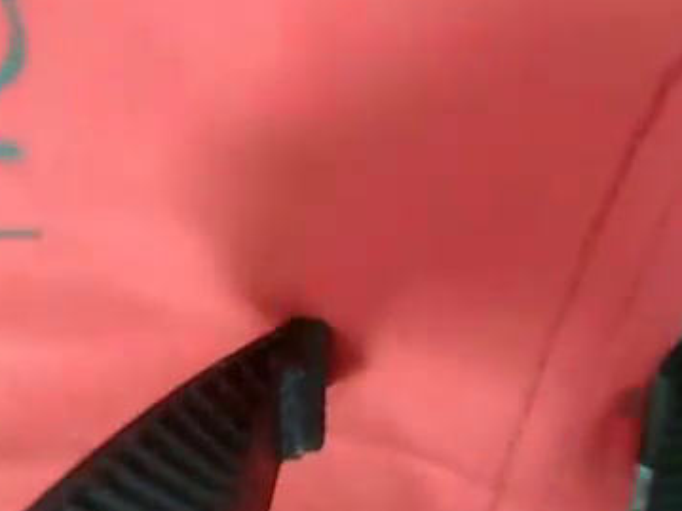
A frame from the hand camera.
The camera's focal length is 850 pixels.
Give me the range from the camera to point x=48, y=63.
About 9.8 cm.

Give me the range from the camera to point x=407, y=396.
About 12.3 cm.

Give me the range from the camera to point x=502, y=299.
About 11.0 cm.

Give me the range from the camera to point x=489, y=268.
About 10.7 cm.

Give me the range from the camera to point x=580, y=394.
About 11.5 cm.

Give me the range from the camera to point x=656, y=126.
About 9.1 cm.

